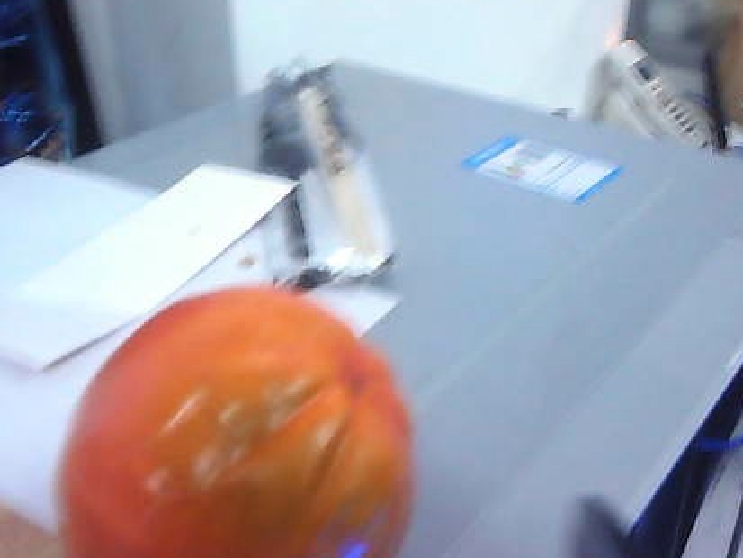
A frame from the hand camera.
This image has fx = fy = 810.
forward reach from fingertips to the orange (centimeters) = 4
